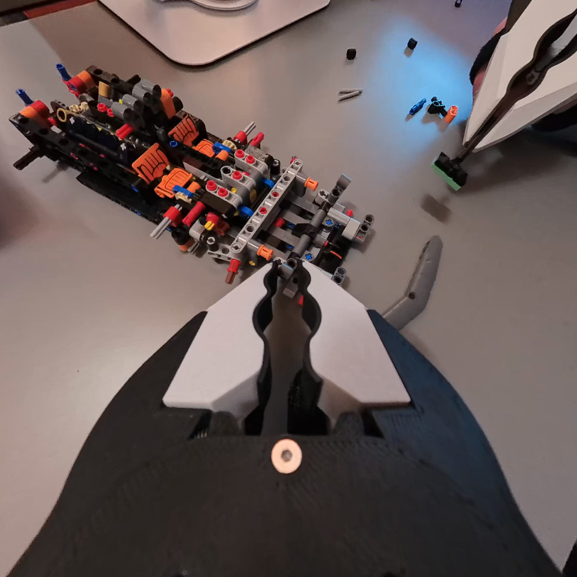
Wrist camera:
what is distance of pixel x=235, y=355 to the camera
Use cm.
7.6 cm
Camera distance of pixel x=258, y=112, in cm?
22.3 cm
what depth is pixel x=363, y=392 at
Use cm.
6.5 cm
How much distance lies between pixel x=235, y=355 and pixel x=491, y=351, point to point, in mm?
189 mm
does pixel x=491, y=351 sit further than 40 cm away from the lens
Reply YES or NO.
NO
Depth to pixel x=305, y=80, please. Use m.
0.244 m
